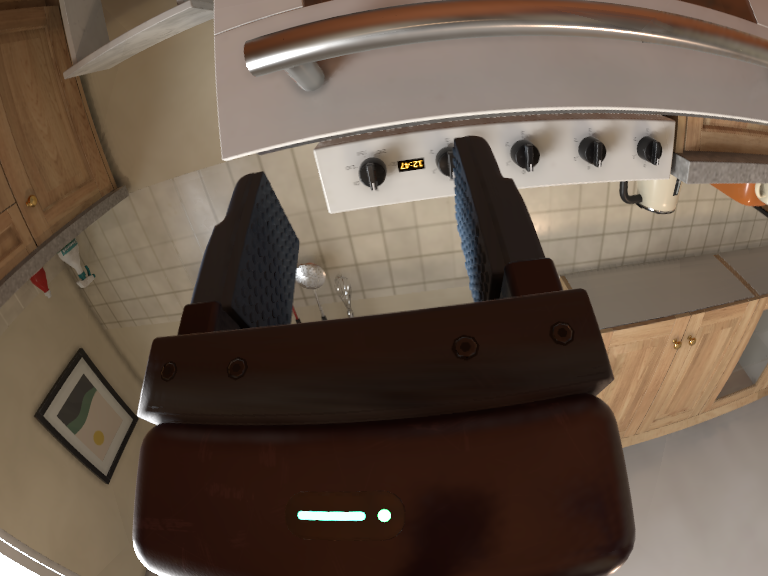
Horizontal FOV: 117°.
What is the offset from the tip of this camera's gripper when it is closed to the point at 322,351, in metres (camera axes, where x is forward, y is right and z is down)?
(-0.060, -0.005, 0.044)

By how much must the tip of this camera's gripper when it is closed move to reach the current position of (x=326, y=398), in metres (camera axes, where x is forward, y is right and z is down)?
(-0.065, -0.004, 0.051)

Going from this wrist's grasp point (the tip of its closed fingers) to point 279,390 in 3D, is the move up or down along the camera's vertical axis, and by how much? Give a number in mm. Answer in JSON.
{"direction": "down", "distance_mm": 51}

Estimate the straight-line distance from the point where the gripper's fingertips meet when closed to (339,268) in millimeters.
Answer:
1173

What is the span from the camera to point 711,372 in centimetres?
115.4

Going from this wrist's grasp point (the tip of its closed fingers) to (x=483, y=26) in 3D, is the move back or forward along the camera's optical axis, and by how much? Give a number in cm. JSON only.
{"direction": "forward", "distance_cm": 2.2}

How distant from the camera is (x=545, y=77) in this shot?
0.200m

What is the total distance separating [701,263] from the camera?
45.46 inches

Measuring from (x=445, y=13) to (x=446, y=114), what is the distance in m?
0.071

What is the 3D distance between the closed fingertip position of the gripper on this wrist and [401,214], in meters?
1.062

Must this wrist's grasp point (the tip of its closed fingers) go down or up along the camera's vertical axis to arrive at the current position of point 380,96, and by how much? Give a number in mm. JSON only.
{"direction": "up", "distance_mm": 86}

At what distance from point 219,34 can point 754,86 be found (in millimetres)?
433

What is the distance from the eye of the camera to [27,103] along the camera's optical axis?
2.068 ft

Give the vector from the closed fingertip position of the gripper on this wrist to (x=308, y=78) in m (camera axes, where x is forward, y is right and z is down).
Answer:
(0.067, -0.038, -0.090)

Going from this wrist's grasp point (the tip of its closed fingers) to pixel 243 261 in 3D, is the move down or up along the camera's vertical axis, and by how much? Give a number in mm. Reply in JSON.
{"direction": "down", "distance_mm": 25}

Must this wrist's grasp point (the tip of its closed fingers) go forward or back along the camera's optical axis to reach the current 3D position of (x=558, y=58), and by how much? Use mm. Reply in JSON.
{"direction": "forward", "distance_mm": 69}

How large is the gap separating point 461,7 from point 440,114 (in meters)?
0.074

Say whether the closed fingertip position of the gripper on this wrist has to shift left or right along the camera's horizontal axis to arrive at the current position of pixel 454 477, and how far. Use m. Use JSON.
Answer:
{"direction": "right", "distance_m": 0.017}

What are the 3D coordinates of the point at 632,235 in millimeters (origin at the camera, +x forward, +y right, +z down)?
(1172, 914, -193)

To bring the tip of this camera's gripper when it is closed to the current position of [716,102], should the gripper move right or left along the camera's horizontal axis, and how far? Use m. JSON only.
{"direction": "right", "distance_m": 0.261}
